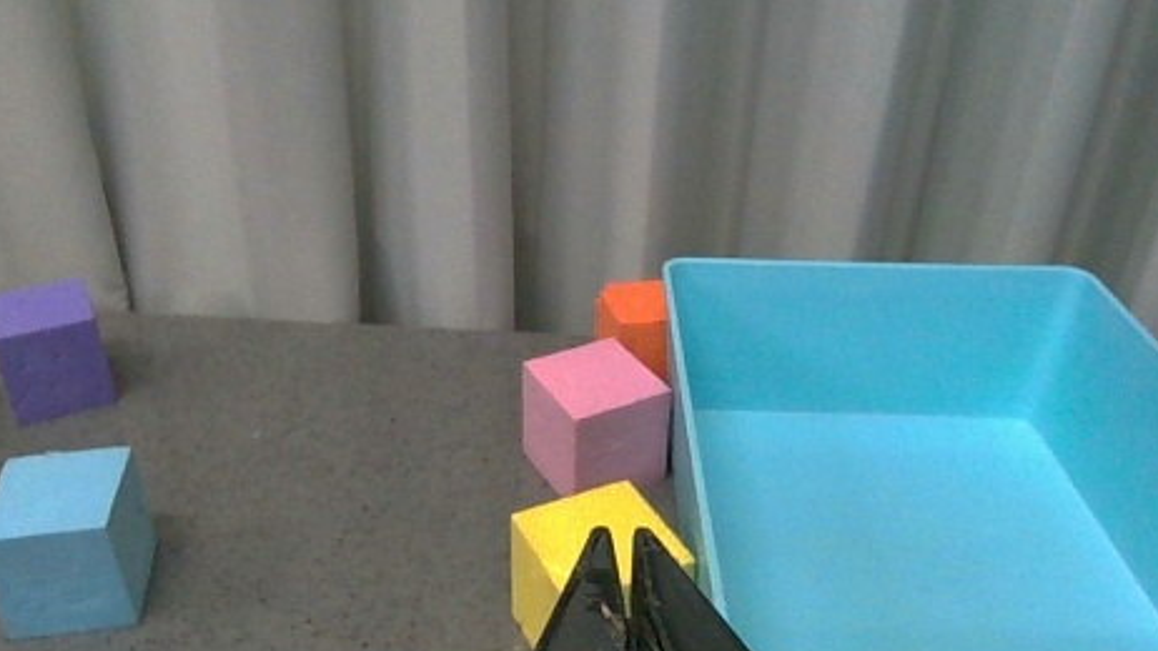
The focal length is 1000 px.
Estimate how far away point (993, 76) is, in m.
0.643
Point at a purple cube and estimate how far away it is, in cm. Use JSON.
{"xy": [46, 341], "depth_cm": 59.4}
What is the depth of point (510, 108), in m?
0.660
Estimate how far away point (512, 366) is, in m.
0.663
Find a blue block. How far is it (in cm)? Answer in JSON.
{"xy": [63, 542], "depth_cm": 43.0}
